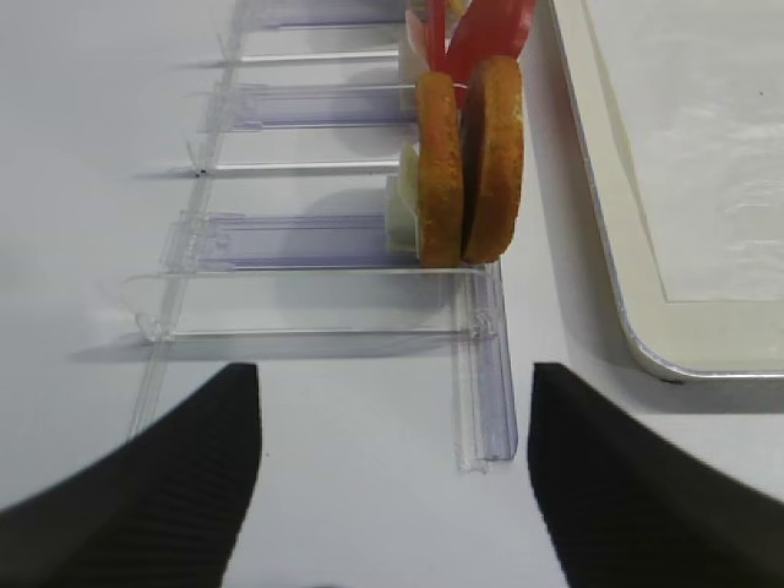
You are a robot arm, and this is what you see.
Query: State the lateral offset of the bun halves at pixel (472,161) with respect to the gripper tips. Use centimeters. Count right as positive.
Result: +3.7
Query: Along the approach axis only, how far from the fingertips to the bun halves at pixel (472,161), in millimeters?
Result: 172
